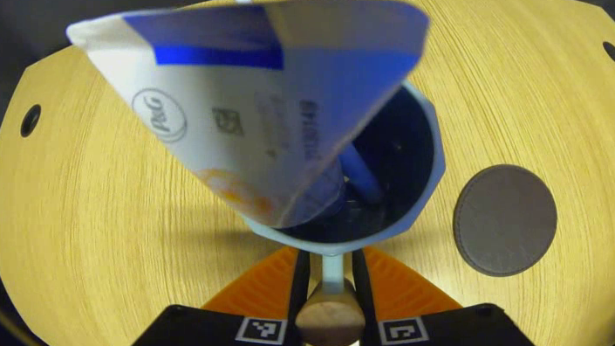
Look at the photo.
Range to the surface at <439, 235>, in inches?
8.8 in
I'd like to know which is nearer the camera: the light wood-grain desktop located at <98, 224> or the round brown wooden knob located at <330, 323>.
the round brown wooden knob
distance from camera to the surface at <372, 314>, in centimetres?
8.1 cm
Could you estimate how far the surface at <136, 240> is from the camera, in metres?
0.265 m
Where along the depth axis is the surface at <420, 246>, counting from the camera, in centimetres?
22.3 cm
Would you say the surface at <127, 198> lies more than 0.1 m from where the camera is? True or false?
true
